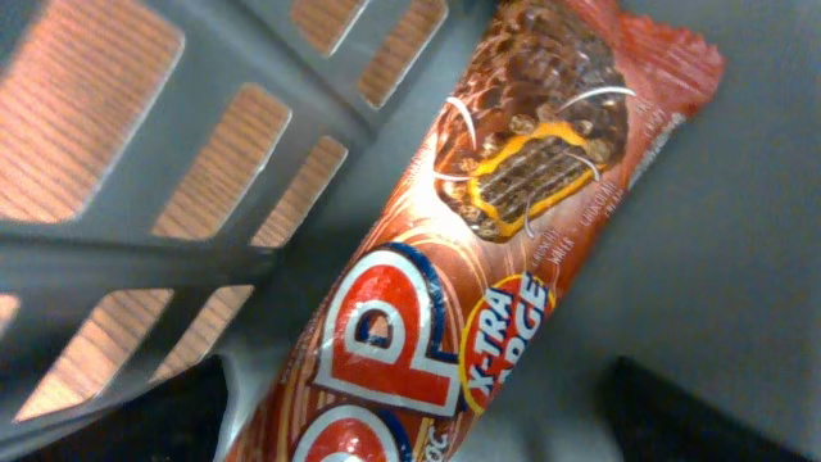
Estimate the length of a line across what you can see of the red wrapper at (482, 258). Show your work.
Real span ≈ 4.2 cm
Edges: (389, 202), (555, 303)
Span in pixels = √((555 − 389)² + (303 − 202)²) = 194 px
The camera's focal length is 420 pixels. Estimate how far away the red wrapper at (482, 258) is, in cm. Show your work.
Distance from the camera = focal length × real span / span in pixels = 420 × 4.2 / 194 = 9.1 cm
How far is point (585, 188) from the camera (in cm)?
8.5
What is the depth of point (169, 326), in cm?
7.7
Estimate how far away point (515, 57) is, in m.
0.087
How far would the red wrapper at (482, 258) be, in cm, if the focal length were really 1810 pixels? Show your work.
Distance from the camera = focal length × real span / span in pixels = 1810 × 4.2 / 194 = 39.2 cm
